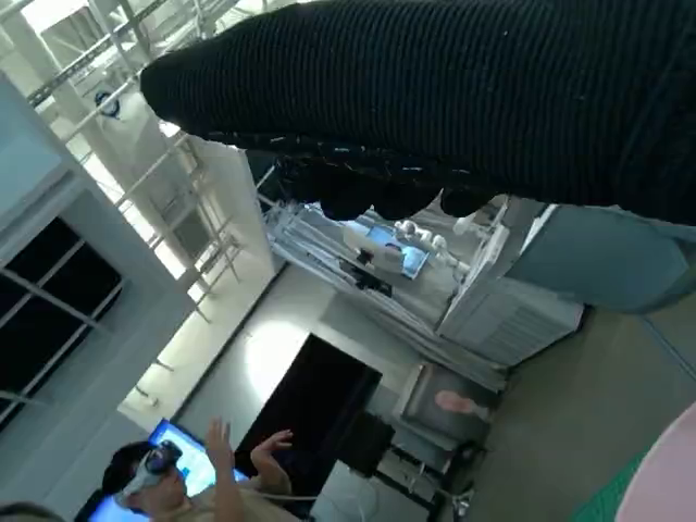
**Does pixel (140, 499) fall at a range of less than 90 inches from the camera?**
Yes

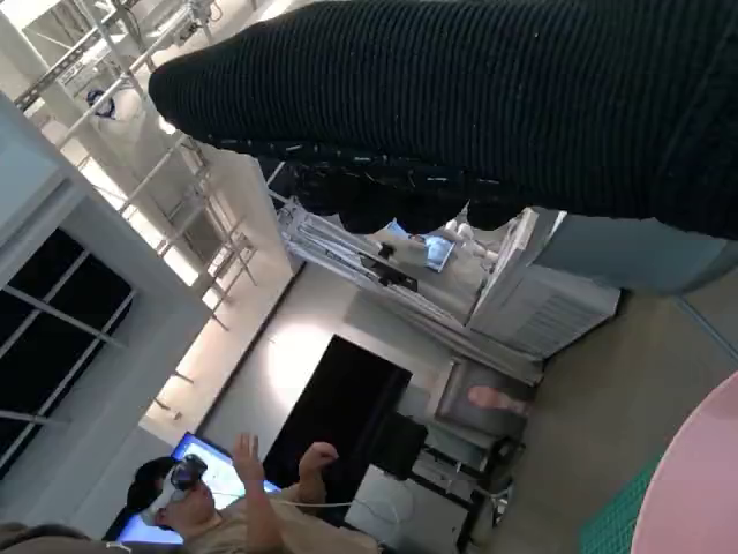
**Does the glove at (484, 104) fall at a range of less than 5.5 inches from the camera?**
Yes

